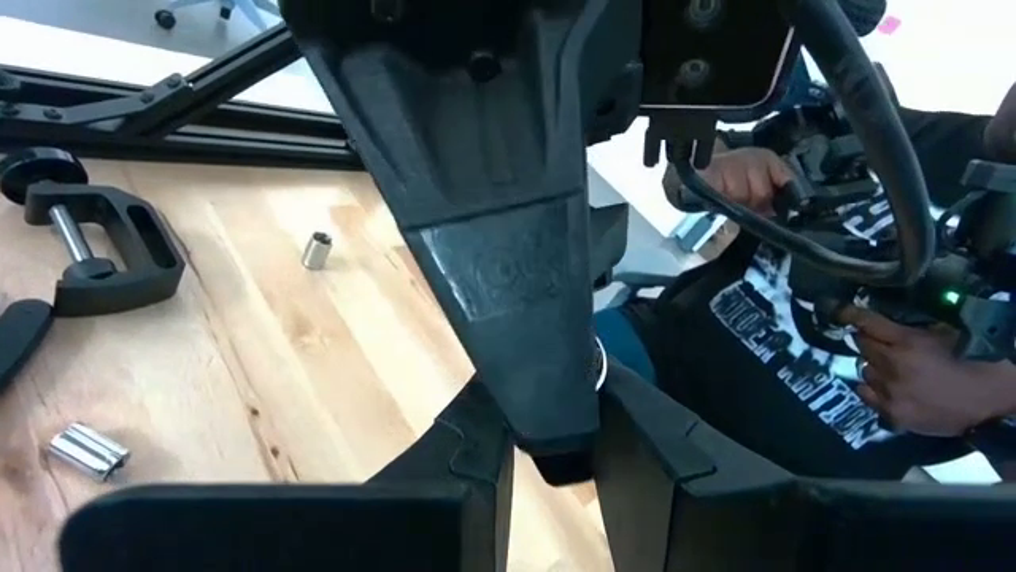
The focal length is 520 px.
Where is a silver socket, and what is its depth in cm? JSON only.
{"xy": [92, 453], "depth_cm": 22.7}
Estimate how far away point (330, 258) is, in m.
0.413
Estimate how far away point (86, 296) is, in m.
0.267
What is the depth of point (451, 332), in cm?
42.4
